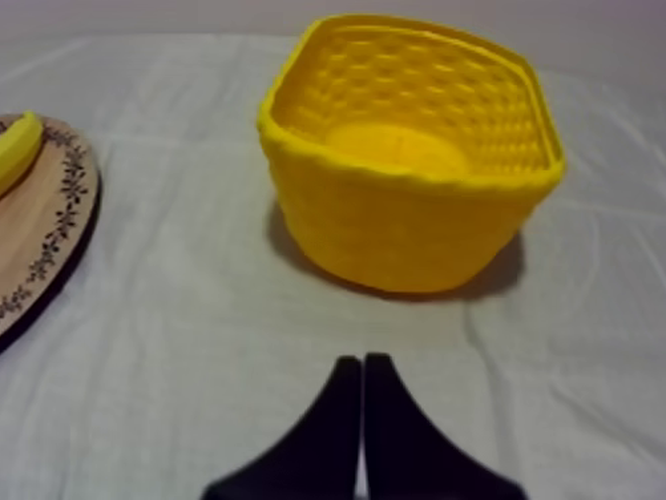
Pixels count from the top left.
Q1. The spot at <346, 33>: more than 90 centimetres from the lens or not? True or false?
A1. false

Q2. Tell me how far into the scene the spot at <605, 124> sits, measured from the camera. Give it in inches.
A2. 21.2 inches

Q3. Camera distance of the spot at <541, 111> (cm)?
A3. 33.5 centimetres

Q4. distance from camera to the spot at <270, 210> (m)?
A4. 0.386 metres

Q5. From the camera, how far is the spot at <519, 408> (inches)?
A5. 11.2 inches

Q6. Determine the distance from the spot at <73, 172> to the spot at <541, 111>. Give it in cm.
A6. 36.4 centimetres

